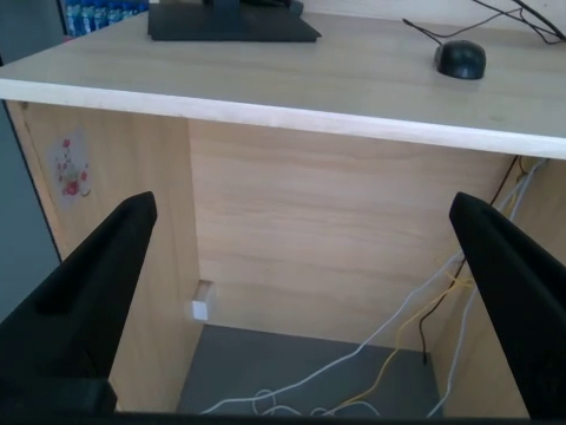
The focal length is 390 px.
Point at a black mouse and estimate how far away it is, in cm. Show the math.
Position in the image: (460, 54)
Edges: (461, 41), (461, 78)
Size in the image = 78 - 41 = 37 px
True size ~ 4.1 cm
Distance from the camera = focal length * true size / size in the image = 390 * 4.1 / 37 = 43.2 cm
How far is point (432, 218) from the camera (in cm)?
88.8
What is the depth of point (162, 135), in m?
0.705
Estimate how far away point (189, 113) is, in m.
0.338
